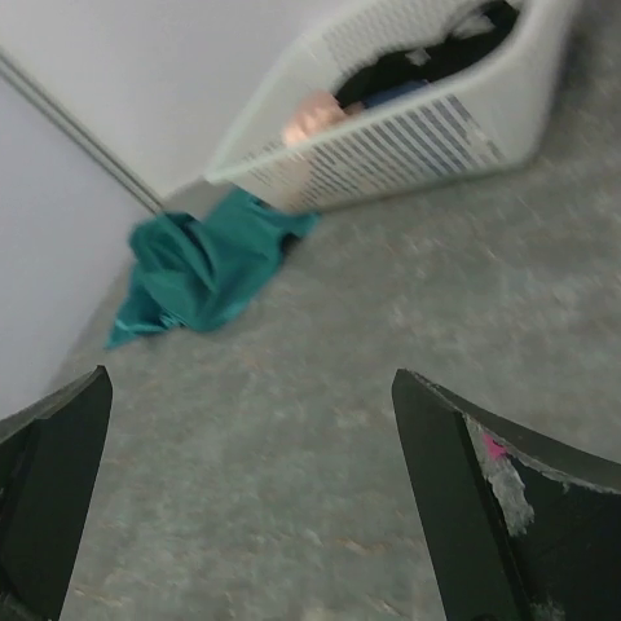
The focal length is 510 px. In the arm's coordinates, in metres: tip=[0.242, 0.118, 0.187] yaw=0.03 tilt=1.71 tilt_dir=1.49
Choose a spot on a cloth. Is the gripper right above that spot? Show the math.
Cloth: pixel (198, 274)
Spot straight below the gripper: (491, 577)
Error right in the image ~ -0.193 m
Error up in the image ~ 0.376 m
Image right, in the arm's axes = (cos(yaw), sin(yaw)) = (cos(0.03), sin(0.03)) = (1.000, 0.030)
Image up, in the arm's axes = (-sin(yaw), cos(yaw)) = (-0.030, 1.000)
Move = error right * image right + error up * image up = -0.193 * (1.000, 0.030) + 0.376 * (-0.030, 1.000) = (-0.204, 0.370) m
Goal = tip + move = (0.242, 0.118) + (-0.204, 0.370) = (0.038, 0.488) m
Distance to move = sqrt((-0.204)**2 + 0.370**2) = 0.423 m
Lined up (within 0.02 m)? 0.423 >= 0.02, so no
